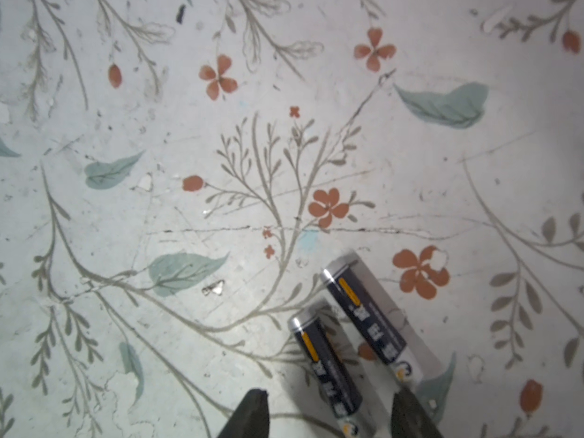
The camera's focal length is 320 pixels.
Input: How much does the wrist need to advance for the fingertips to be even with the small dark silver-ended cylindrical battery @ (306, 325), in m?
Output: Along the gripper's pointing direction, the small dark silver-ended cylindrical battery @ (306, 325) lies ahead of the fingertips by 0.013m.
Input: aligned with the small dark silver-ended cylindrical battery @ (306, 325) within 0.034m?
Output: yes
